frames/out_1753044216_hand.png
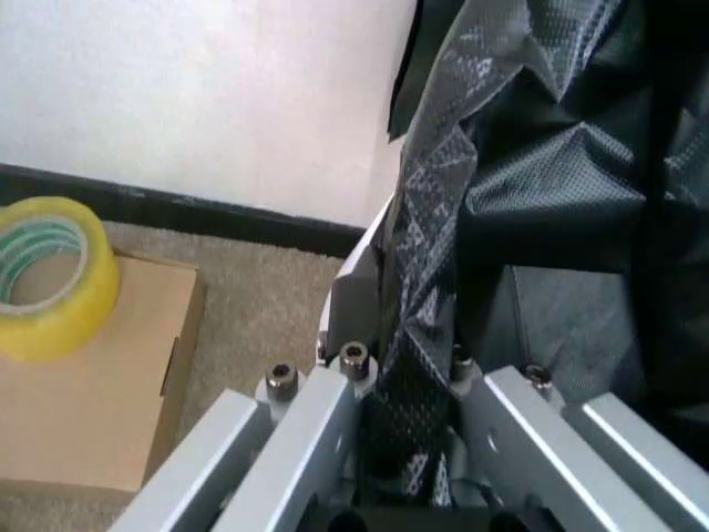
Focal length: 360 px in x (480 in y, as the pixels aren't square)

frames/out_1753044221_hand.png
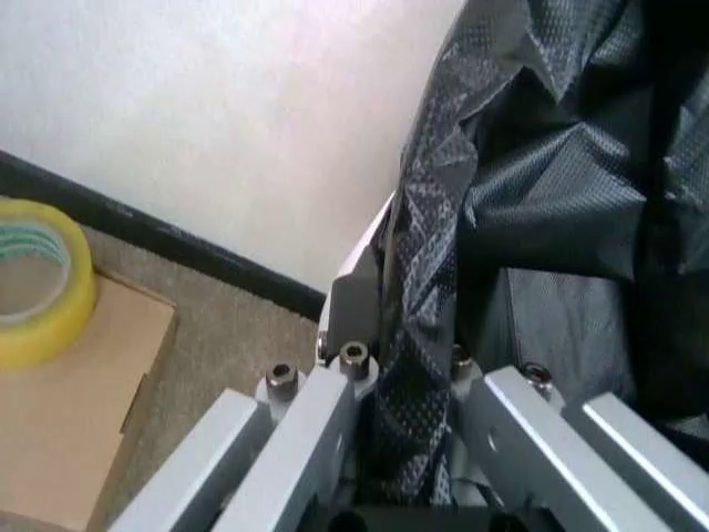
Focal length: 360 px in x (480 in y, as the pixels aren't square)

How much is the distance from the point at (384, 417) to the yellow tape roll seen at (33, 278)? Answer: ~0.44 metres.
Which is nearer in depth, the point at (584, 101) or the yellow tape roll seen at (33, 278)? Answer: The point at (584, 101).
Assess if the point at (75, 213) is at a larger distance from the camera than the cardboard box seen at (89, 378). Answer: Yes.
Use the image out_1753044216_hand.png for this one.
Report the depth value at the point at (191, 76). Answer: ~0.36 metres.
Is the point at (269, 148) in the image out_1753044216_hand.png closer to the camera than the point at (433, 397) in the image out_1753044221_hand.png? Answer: No.
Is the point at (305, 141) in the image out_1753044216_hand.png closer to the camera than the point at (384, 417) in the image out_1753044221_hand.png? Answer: No.
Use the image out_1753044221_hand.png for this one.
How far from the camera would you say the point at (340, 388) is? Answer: ~0.08 metres.
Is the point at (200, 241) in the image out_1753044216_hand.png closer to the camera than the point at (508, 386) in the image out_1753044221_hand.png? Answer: No.
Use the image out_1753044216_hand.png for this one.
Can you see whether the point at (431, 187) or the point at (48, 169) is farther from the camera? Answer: The point at (48, 169).
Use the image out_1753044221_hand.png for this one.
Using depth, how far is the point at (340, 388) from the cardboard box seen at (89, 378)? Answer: ~0.39 metres.
